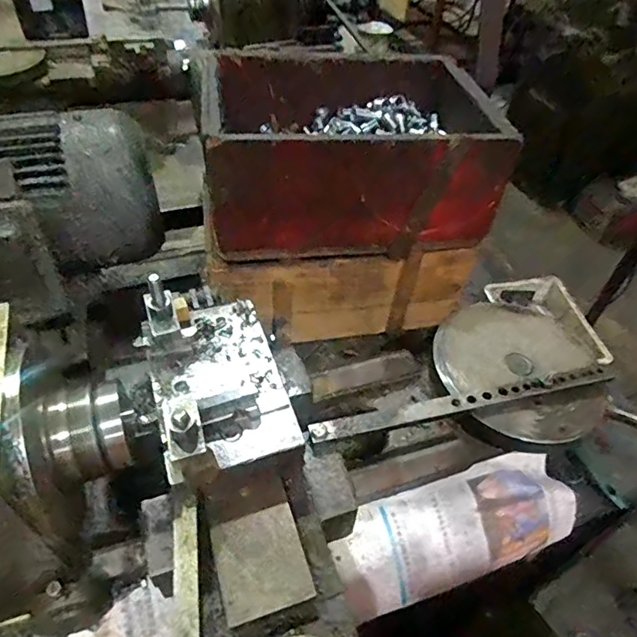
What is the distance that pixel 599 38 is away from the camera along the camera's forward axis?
6.721 ft

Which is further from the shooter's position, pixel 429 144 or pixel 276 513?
pixel 429 144

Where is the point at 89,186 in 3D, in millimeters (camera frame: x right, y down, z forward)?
(-261, -150, 579)

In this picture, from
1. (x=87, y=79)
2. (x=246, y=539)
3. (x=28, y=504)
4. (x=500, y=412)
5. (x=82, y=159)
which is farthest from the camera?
(x=87, y=79)

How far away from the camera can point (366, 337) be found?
760mm

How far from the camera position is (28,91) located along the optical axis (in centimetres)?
109.3

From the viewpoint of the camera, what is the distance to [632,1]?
176.4cm

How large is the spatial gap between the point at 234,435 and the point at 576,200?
96.78 inches

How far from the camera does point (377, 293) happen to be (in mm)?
691

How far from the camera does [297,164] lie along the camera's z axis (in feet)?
1.760

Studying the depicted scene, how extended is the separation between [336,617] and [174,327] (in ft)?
0.899

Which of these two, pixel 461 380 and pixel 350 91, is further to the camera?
pixel 350 91

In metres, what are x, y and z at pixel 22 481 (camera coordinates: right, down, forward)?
(-0.184, 0.101, 0.316)

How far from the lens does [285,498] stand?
1.419 feet

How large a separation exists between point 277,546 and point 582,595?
1076mm

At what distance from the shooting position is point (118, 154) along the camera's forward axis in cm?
59.2

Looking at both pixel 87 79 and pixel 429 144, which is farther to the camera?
pixel 87 79

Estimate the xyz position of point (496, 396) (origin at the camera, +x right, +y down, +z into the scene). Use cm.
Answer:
(18.4, 8.0, 52.4)

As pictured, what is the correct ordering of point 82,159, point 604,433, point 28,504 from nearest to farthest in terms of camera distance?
point 28,504, point 82,159, point 604,433

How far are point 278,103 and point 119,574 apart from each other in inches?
23.63

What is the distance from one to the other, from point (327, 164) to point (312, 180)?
0.080 ft

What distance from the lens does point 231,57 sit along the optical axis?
652mm

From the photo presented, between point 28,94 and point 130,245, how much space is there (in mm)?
732
